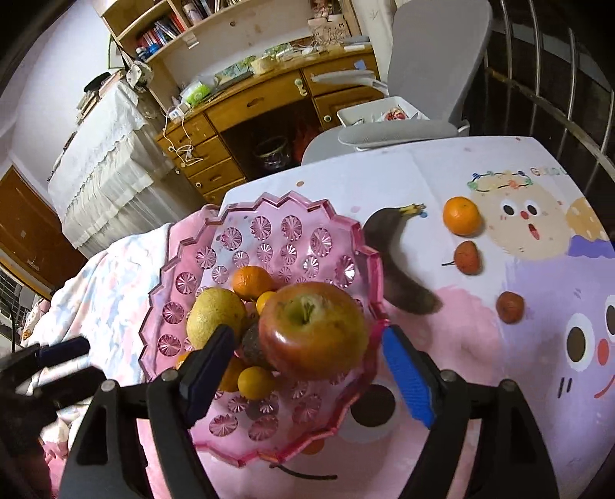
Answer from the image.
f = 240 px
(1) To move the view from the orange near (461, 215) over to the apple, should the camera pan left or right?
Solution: left
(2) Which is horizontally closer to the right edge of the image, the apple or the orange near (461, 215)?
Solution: the orange
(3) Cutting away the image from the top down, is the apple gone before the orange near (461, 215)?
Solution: no
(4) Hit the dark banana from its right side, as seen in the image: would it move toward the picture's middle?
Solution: yes
